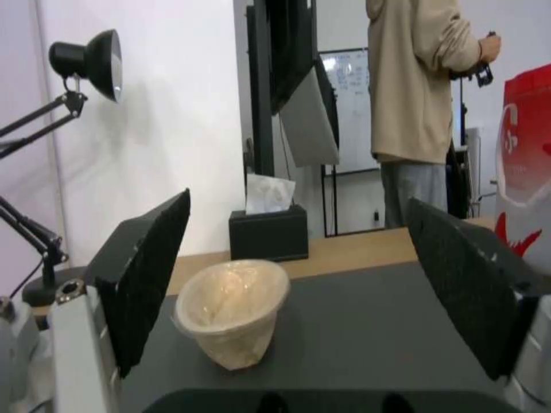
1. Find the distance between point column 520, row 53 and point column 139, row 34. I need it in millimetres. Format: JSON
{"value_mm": 4129}
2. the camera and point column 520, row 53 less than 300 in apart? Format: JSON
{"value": true}
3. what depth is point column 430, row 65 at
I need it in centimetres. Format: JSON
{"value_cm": 116.5}
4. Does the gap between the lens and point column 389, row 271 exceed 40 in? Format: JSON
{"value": false}
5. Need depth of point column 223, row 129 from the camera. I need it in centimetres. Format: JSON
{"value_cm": 83.9}
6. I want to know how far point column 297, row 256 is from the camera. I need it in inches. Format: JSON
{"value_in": 28.0}
